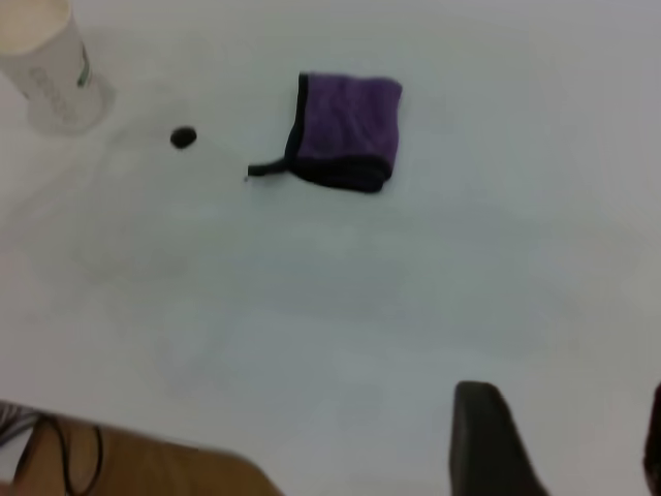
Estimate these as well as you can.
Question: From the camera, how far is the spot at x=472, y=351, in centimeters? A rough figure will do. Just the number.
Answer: 49

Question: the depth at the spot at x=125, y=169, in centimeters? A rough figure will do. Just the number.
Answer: 60

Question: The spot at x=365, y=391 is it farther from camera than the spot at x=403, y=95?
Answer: no

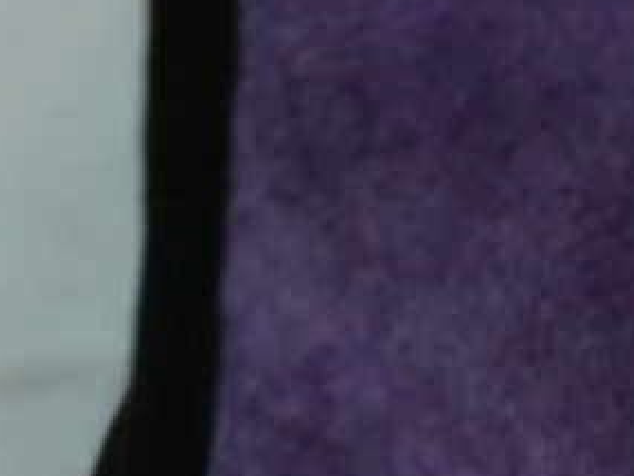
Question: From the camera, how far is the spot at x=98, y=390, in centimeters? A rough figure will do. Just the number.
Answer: 15

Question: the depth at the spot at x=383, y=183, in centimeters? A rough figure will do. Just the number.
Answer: 13

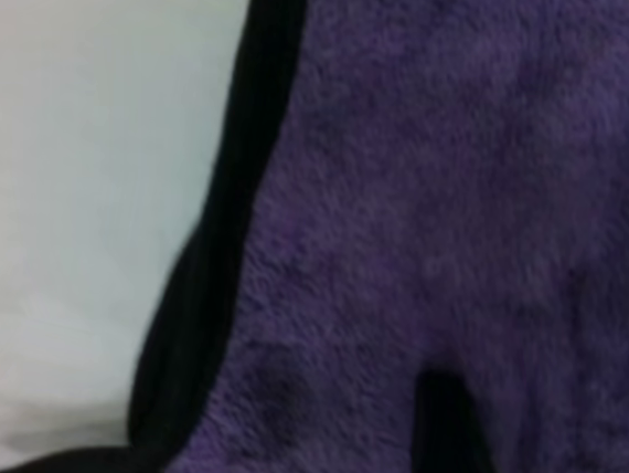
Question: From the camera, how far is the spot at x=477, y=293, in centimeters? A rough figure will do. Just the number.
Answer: 12

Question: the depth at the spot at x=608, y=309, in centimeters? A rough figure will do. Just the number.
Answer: 11

